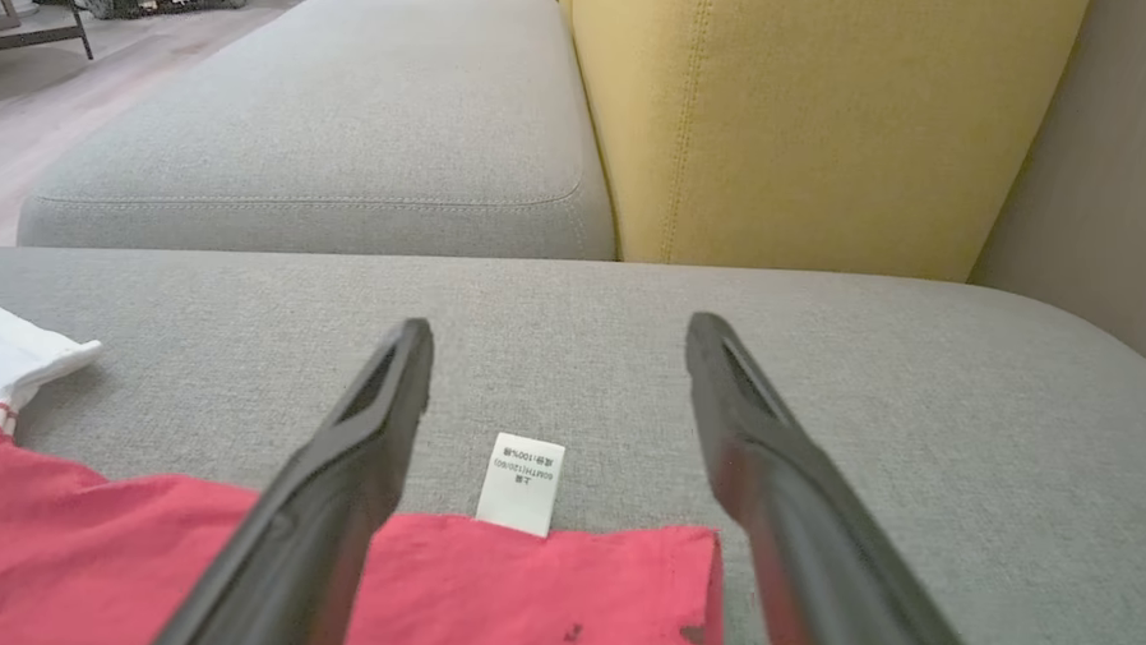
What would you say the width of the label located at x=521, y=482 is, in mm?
The span of the label located at x=521, y=482 from edge to edge is 28 millimetres.
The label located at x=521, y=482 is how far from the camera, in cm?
The distance from the camera to the label located at x=521, y=482 is 23.2 centimetres.
